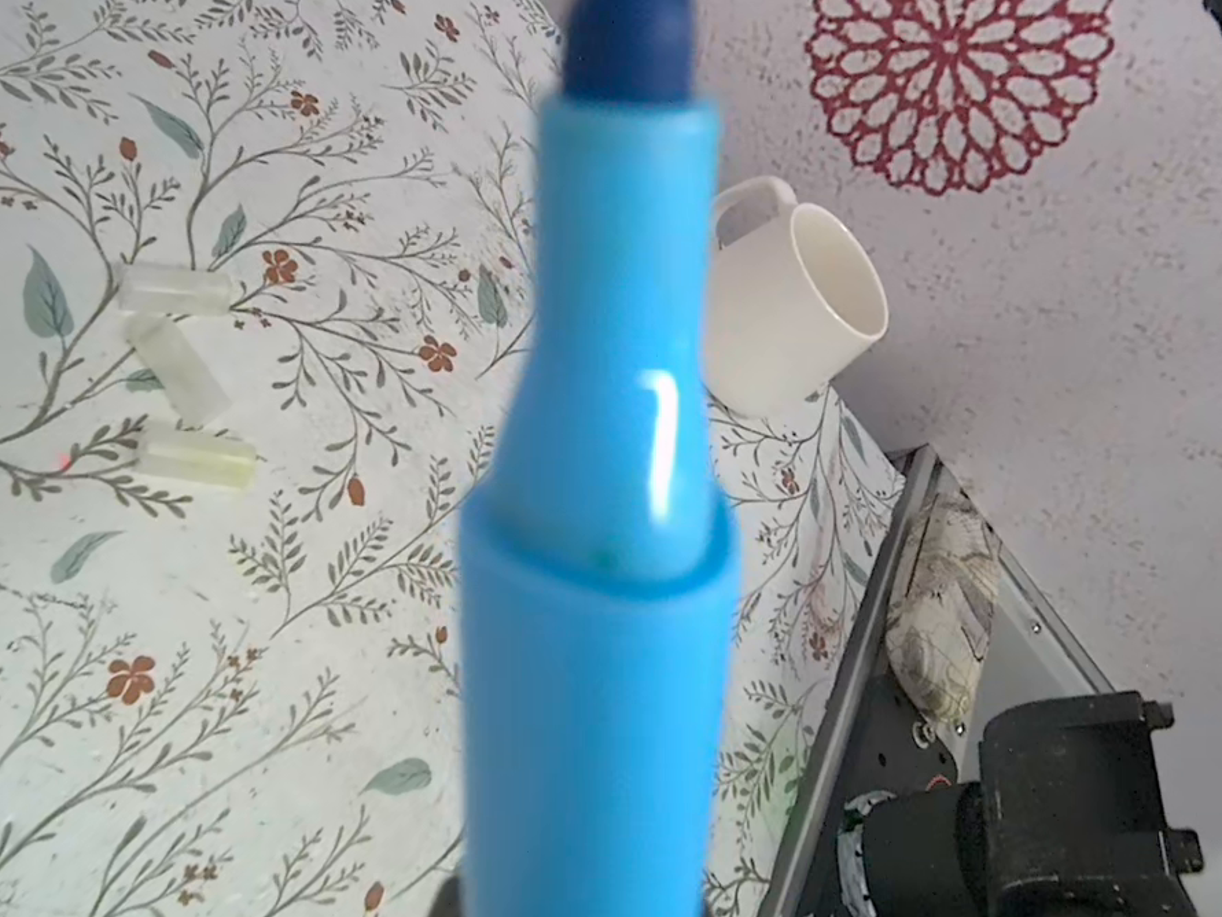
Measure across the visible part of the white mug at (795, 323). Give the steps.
Real span ≈ 10.6 cm
Edge pixels: (790, 404), (804, 203)
Span in the image = √((804 − 790)² + (404 − 203)²) = 201 px
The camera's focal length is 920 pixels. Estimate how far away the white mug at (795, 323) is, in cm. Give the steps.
Distance = focal length × real span / span in the image = 920 × 10.6 / 201 = 48.5 cm
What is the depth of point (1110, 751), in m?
0.35
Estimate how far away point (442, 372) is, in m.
0.39
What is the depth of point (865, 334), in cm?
51.2
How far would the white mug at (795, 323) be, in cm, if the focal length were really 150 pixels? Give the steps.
Distance = focal length × real span / span in the image = 150 × 10.6 / 201 = 7.9 cm
